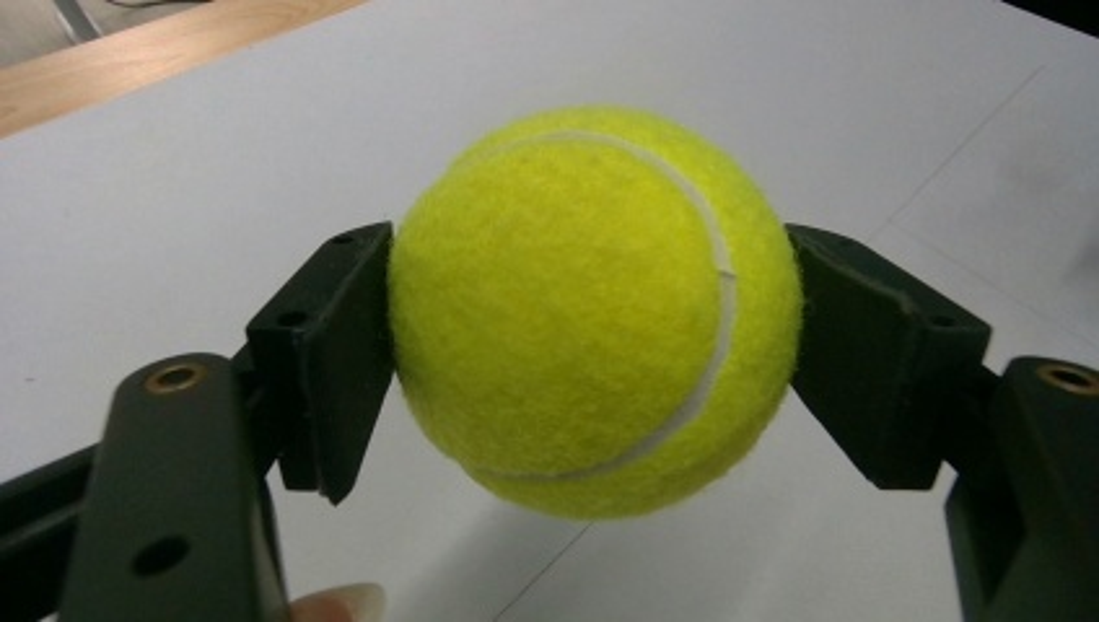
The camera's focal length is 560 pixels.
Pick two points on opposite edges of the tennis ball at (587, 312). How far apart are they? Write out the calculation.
Physical span: about 6.7 cm
Opposite edges: (392, 312), (799, 312)
Apparent span = 799 - 392 = 407 px
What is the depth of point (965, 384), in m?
0.077
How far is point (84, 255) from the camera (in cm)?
22.2
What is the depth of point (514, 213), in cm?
8.3
